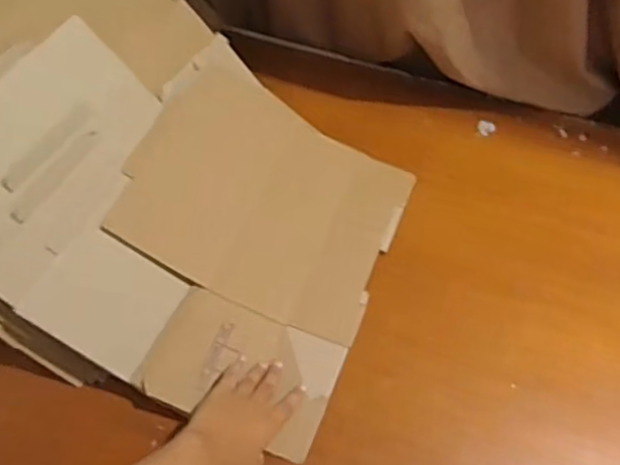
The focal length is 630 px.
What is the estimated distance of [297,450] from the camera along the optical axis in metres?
0.659

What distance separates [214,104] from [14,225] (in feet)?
0.894

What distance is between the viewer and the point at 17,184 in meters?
0.661

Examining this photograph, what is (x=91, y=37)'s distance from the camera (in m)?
0.727

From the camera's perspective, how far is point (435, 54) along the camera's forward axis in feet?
2.572

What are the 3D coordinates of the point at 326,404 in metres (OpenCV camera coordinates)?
(0.018, 0.185, 0.682)

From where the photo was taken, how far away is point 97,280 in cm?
69.4

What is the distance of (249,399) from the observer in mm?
643

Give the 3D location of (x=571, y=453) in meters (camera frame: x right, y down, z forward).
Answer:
(0.271, 0.229, 0.648)

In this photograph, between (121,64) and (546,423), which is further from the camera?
(121,64)

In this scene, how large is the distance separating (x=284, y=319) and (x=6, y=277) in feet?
0.956

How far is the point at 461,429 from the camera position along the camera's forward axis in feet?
2.162

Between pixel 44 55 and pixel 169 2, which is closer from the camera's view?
pixel 44 55

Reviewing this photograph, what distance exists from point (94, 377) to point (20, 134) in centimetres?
27.2

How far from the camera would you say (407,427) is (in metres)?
0.660

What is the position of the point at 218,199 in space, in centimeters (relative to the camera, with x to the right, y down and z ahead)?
(-10.9, -3.9, 76.3)

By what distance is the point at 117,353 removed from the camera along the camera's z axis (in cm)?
67.8

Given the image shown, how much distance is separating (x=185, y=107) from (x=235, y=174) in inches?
3.98

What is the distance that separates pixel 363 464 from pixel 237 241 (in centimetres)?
29.0

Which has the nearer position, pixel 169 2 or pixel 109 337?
pixel 109 337

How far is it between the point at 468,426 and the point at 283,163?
0.377m
